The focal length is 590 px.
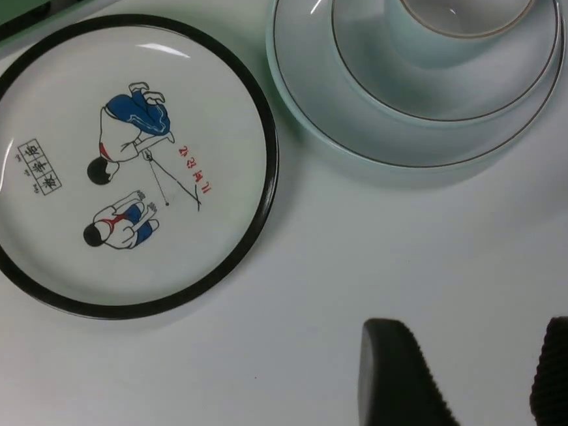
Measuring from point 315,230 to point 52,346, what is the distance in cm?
17.4

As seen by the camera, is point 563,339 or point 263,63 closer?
point 563,339

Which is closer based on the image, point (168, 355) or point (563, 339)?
point (563, 339)

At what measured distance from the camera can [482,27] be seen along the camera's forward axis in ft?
1.004

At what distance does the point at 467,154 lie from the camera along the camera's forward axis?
0.361m

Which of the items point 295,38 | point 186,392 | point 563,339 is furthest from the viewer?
point 295,38

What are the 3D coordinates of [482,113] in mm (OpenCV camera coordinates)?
(114, -57, 347)

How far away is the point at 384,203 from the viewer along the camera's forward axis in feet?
1.209

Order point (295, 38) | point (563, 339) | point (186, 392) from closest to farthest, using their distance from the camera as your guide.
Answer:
1. point (563, 339)
2. point (186, 392)
3. point (295, 38)

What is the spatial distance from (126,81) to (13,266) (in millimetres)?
134

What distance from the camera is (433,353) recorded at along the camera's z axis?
0.352 metres

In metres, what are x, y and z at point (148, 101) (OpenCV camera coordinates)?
(-0.087, -0.071, 0.372)

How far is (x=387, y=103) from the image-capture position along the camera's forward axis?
0.362 m

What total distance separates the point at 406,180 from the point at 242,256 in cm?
11.5

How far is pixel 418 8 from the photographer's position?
30.6 centimetres

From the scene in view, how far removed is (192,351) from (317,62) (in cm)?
19.5

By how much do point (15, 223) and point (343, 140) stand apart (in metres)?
0.206

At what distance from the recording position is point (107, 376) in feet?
1.132

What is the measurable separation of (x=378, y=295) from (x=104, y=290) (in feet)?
0.537

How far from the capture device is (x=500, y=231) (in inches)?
14.44

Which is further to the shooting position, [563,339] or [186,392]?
[186,392]

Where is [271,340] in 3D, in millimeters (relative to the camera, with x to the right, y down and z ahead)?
(-7, 76, 351)

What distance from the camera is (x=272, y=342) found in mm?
351
